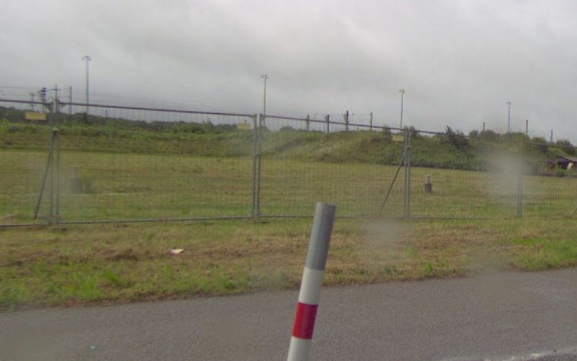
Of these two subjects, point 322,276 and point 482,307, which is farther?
point 322,276

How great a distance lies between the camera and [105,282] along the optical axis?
7546 mm

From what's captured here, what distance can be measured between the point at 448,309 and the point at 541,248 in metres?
4.49

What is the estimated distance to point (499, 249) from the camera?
35.4 ft

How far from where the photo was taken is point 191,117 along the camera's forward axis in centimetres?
1320

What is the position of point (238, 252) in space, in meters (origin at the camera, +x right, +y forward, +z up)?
(-0.60, 9.46, -0.88)

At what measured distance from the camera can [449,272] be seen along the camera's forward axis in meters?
8.86

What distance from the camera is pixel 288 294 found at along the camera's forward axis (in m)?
7.33

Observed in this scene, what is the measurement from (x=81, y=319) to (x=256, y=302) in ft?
5.04

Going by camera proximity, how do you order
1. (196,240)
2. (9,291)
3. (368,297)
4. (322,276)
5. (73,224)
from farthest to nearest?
(73,224) → (196,240) → (322,276) → (368,297) → (9,291)

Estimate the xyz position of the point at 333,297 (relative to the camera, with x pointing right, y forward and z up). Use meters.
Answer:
(0.45, 7.21, -1.10)

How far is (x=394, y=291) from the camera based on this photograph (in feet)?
25.0

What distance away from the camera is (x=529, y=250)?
35.3 ft

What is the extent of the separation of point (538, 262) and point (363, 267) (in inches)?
110

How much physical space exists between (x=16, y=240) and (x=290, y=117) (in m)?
5.61

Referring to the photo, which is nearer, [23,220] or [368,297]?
[368,297]

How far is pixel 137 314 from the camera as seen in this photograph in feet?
20.8

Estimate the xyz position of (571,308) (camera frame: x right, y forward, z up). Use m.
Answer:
(2.86, 7.08, -1.24)

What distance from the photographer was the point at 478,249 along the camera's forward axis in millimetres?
10823

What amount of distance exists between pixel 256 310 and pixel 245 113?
7.41 m

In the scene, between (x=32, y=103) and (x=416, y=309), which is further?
(x=32, y=103)

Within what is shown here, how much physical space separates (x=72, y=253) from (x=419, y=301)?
4.05 meters

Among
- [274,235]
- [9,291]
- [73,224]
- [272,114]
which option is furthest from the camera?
[272,114]
